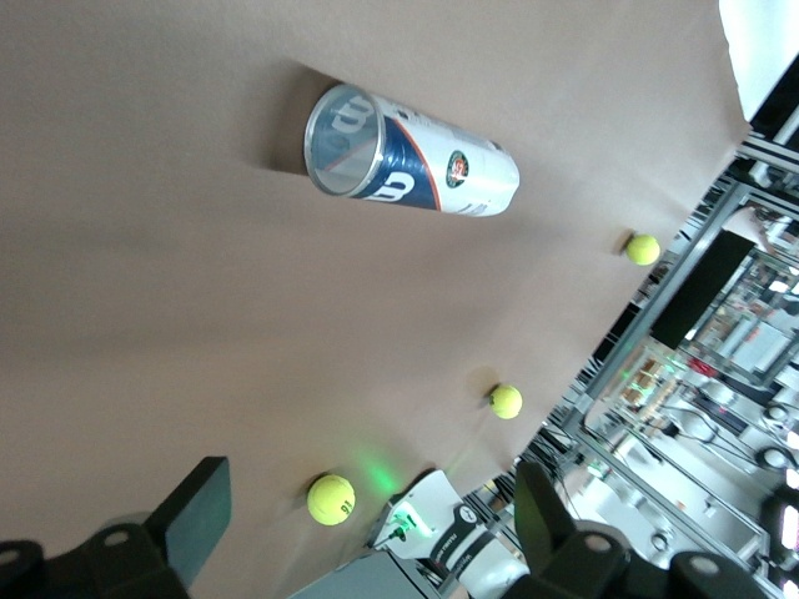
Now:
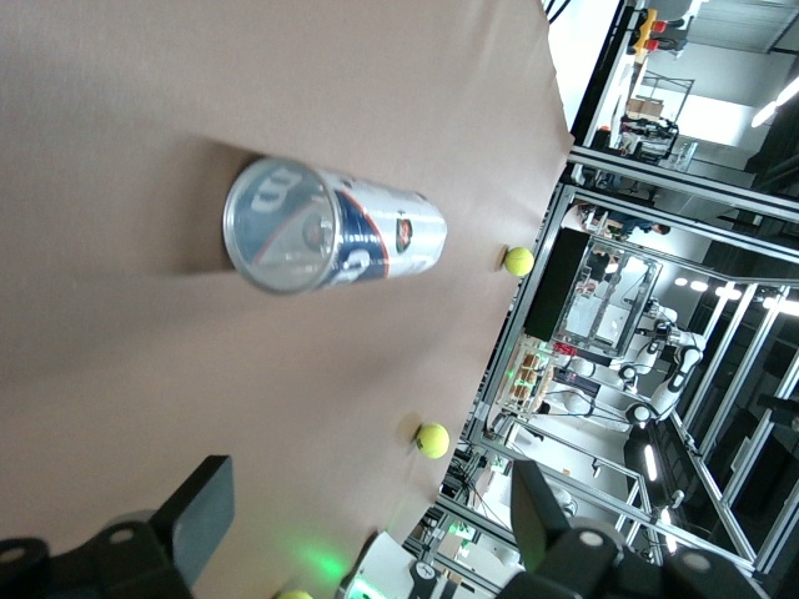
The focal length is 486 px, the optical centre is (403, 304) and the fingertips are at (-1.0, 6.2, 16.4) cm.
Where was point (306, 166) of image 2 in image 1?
[369, 94]
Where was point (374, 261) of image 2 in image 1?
[419, 187]
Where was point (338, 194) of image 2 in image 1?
[388, 120]
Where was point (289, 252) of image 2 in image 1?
[358, 169]
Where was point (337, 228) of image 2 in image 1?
[378, 148]
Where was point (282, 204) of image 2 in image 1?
[361, 128]
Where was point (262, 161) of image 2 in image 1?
[339, 86]
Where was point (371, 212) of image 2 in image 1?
[420, 143]
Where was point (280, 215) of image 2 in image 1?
[358, 138]
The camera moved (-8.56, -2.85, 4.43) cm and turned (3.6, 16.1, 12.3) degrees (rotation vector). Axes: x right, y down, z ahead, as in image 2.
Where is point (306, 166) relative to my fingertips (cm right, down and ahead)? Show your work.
Same point in image 1: (369, 94)
Lens distortion: small
Corrected for the turn = (369, 94) rotated by (-3.6, -16.1, -12.3) degrees = (184, 143)
Shift in x = 184 - 306 = -122 px
Pixels from centre = 184 - 403 = -219 px
Depth = (focal length · move right - pixels from centre · move ahead) / shift = (486 · (-8.56) - (-219) · 4.43) / (-122) = (-4160.16 - (-970.17)) / (-122) = -3189.99 / (-122) = 26.1 cm
Right of the camera = (x - centre x) · depth / focal length = (306 - 403) · 26.1 / 486 = -5.2 cm
Down from the camera = (y - centre y) · depth / focal length = (166 - 304) · 26.1 / 486 = -7.4 cm
Offset = (right, down, depth) - fingertips = (-5.2, -7.4, 26.1) - (-1.0, 6.2, 16.4) = (-4.2, -13.6, 9.7) cm
Would the fingertips close on that exact spot? no
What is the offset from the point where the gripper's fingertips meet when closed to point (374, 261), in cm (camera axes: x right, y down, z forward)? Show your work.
Same point in image 1: (419, 187)
Lens distortion: small
Corrected for the turn = (419, 187) rotated by (-3.6, -16.1, -12.3) degrees = (259, 229)
Shift in x = 259 - 374 = -115 px
Pixels from centre = 259 - 403 = -144 px
Depth = (focal length · move right - pixels from centre · move ahead) / shift = (486 · (-8.56) - (-144) · 4.43) / (-115) = (-4160.16 - (-637.92)) / (-115) = -3522.24 / (-115) = 30.6 cm
Right of the camera = (x - centre x) · depth / focal length = (374 - 403) · 30.6 / 486 = -1.8 cm
Down from the camera = (y - centre y) · depth / focal length = (261 - 304) · 30.6 / 486 = -2.7 cm
Offset = (right, down, depth) - fingertips = (-1.8, -2.7, 30.6) - (-1.0, 6.2, 16.4) = (-0.8, -8.9, 14.2) cm
Would the fingertips close on that exact spot? no
